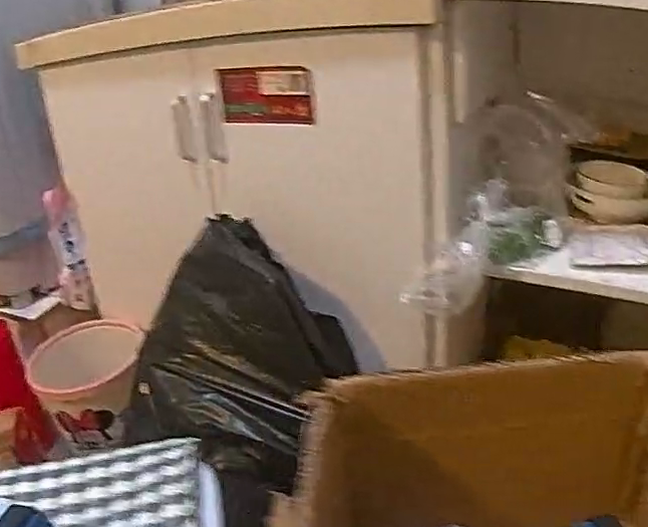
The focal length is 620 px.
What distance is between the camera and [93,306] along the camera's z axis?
3.947 ft

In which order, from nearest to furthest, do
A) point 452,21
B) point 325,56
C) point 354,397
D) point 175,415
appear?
point 354,397 → point 452,21 → point 325,56 → point 175,415

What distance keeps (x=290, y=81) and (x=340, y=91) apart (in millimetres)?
72

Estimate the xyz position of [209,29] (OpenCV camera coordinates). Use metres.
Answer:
(-0.151, -0.317, 0.785)

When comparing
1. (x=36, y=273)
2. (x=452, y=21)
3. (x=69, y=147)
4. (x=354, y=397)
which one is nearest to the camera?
(x=354, y=397)

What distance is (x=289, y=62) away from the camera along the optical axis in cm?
77.3

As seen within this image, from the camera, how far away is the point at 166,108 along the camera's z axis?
895 millimetres

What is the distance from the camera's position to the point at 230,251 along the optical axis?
848mm

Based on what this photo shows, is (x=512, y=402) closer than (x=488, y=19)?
Yes

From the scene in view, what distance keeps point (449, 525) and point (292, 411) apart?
1.566ft

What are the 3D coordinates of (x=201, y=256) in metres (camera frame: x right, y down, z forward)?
(-0.175, -0.011, 0.875)

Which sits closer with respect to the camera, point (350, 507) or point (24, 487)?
point (350, 507)

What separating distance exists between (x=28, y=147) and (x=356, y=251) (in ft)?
2.251

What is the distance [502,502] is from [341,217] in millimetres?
533

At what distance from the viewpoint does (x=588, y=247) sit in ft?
2.605

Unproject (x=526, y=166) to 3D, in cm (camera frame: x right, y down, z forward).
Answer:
(28.1, -14.0, 83.1)

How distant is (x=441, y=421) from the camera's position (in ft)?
1.111

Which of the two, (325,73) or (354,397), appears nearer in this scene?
(354,397)

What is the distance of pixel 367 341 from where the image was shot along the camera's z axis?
0.917 meters

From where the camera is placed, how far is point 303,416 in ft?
2.719

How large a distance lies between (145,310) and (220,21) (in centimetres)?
57.4

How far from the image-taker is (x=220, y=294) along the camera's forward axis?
2.800ft

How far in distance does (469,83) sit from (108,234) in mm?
682
